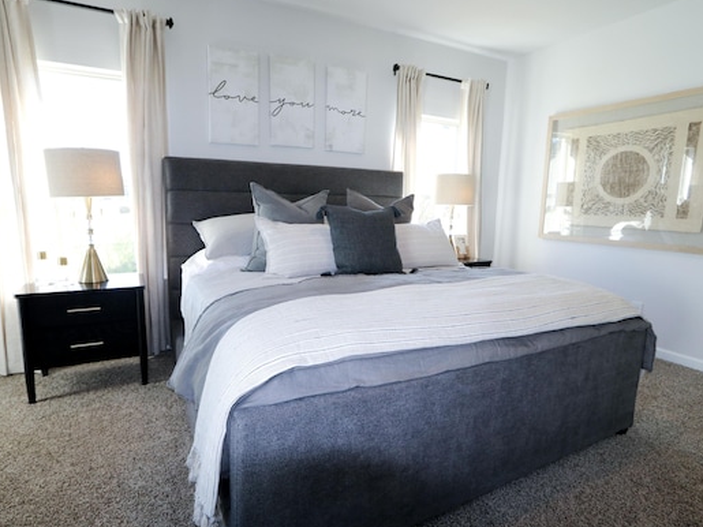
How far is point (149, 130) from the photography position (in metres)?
2.62

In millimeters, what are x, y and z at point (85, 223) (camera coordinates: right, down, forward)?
(-1887, -286, 2672)

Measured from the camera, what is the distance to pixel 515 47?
3802 mm

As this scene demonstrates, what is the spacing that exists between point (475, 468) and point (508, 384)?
34 centimetres

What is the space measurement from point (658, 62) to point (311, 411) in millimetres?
3726

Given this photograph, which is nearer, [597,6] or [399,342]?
[399,342]

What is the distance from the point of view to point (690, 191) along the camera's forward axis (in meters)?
2.85

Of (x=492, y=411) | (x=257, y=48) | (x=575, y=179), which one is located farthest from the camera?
(x=575, y=179)

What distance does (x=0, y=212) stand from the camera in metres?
2.31

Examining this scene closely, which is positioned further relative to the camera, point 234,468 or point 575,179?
point 575,179

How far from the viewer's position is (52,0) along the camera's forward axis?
2302 mm

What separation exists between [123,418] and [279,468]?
54.5 inches

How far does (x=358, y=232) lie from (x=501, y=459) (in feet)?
4.21

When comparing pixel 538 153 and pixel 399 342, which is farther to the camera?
pixel 538 153

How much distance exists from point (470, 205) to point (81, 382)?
339 cm

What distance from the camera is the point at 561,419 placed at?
169cm

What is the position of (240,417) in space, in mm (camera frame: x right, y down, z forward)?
(-289, 399, 998)

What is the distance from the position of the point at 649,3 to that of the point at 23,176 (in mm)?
4531

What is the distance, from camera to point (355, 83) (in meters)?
3.30

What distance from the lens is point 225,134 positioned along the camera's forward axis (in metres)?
2.88

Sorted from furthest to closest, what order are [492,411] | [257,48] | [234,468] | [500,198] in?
[500,198]
[257,48]
[492,411]
[234,468]

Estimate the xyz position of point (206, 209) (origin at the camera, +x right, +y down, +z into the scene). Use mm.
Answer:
(-1043, -388, 2739)

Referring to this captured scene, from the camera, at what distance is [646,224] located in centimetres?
311
